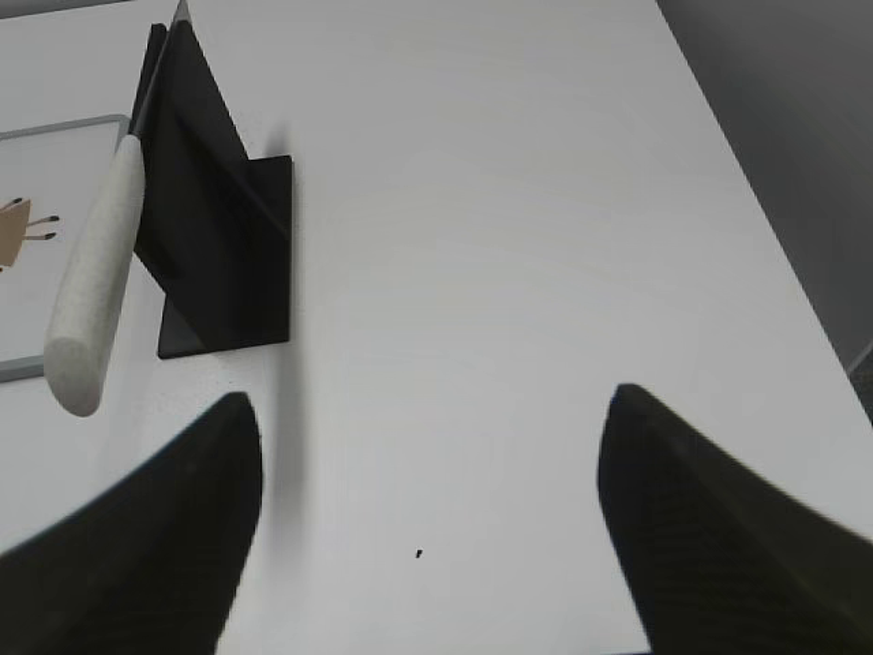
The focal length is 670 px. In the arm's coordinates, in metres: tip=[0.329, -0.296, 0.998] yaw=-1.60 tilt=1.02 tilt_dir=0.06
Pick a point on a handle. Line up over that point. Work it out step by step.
Handle: at (79, 337)
Going straight down, the gripper lands at: (501, 629)
Gap right in the picture ≈ -0.133 m
Gap up in the picture ≈ 0.077 m
Picture right, in the arm's axes = (cos(yaw), sin(yaw)) = (cos(-1.60), sin(-1.60)) = (-0.029, -1.000)
Picture up, in the arm's axes = (-sin(yaw), cos(yaw)) = (1.000, -0.029)
Move = gap right * picture right + gap up * picture up = -0.133 * (-0.029, -1.000) + 0.077 * (1.000, -0.029) = (0.081, 0.131) m
Target = tip + move = (0.329, -0.296) + (0.081, 0.131) = (0.410, -0.165) m
Length of the move = sqrt(0.081^2 + 0.131^2) = 0.154 m
Already lined up (within 0.02 m)? 0.154 >= 0.02, so no
